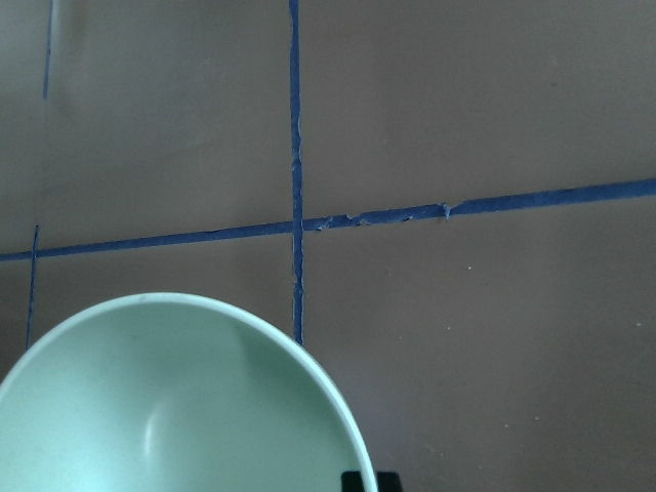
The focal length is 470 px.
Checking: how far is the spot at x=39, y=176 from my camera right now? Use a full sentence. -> The camera sees the spot at x=39, y=176 at a depth of 24.6 inches.
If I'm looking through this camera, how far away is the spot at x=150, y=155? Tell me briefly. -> The depth of the spot at x=150, y=155 is 20.3 inches.
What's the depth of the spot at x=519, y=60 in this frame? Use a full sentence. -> The photo places the spot at x=519, y=60 at a depth of 13.0 inches.
